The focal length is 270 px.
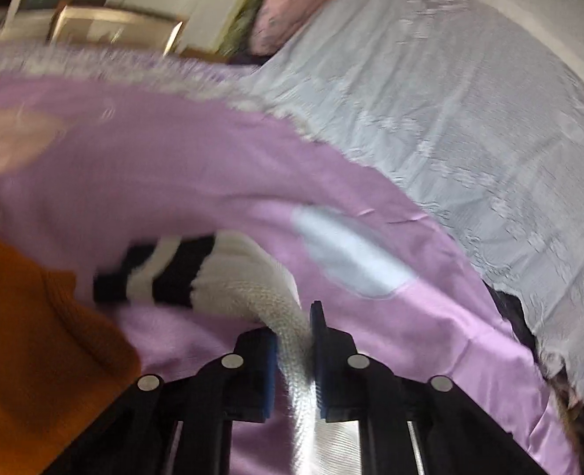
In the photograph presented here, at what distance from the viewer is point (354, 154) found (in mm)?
599

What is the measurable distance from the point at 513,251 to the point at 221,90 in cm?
74.4

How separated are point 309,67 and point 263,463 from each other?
0.78 m

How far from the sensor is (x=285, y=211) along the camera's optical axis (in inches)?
10.97

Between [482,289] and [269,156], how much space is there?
440 mm

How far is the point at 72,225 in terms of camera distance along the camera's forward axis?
0.14 meters

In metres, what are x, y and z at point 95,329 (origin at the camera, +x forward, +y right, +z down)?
(0.081, -0.077, 0.035)

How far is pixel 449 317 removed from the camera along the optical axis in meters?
0.29

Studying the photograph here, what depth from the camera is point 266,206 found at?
270 mm

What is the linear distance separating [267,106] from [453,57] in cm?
46.5

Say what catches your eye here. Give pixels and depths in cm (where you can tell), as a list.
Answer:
- sheet (164, 174): 22.6 cm
- black-and-white striped cuff (156, 271)
- orange knit garment (1, 329)

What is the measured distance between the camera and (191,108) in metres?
0.36

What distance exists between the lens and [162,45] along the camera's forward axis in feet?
2.91

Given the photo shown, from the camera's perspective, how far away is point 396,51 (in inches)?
20.48

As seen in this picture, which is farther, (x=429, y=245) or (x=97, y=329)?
(x=429, y=245)

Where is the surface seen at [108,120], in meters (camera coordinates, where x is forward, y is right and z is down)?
(0.238, -0.211, -0.135)

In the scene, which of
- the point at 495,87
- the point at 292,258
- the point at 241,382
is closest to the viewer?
the point at 241,382

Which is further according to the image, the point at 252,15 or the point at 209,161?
the point at 252,15
